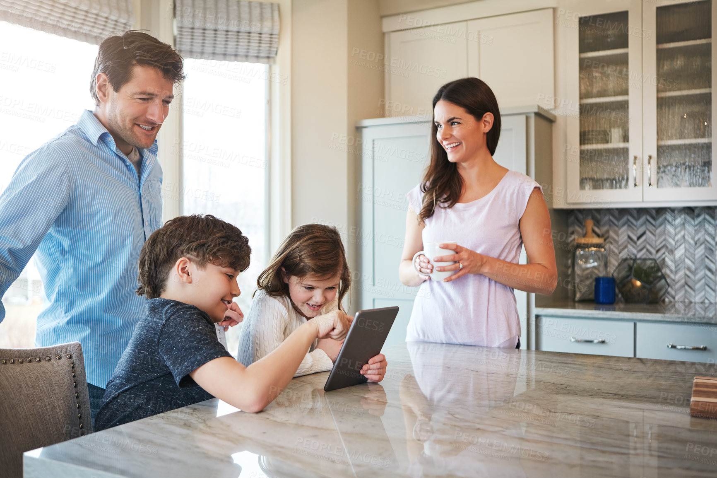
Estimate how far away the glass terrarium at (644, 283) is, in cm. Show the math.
Edge pixels: (615, 282), (668, 282)
True size ≈ 28.1 cm
Size in pixels = 668 - 615 = 53 px
Focal length ≈ 600 px
Depth = focal length * true size / size in pixels = 600 * 28.1 / 53 = 318.1 cm
